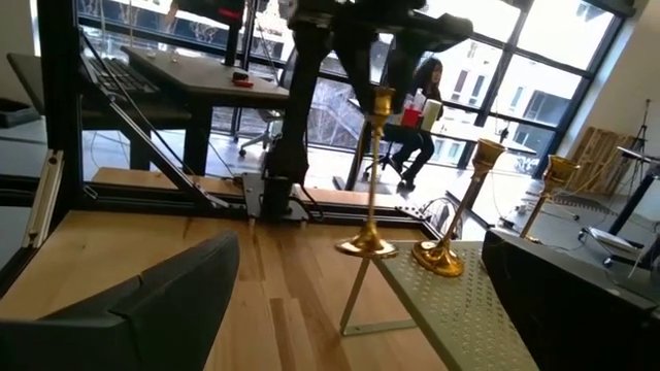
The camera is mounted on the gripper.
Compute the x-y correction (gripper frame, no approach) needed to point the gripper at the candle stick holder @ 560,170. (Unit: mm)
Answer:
right: 243 mm, then down: 61 mm
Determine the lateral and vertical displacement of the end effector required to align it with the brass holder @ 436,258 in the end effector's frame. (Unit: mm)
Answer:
right: 112 mm, then down: 172 mm
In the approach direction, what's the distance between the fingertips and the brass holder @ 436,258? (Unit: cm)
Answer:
25.6 cm
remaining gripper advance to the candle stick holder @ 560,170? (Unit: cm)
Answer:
26.3 cm
